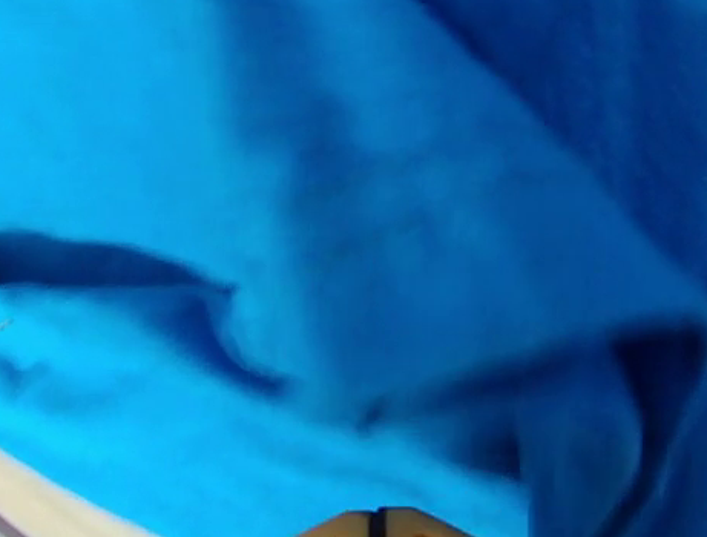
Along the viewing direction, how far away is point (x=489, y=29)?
8.7 cm.
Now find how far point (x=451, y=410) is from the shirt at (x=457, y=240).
3.1 cm.
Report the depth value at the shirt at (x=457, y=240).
9.2 cm.
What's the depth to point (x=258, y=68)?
9.9 cm.
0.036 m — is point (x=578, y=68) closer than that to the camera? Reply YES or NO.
NO.
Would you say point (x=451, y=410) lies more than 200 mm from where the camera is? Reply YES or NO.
NO.
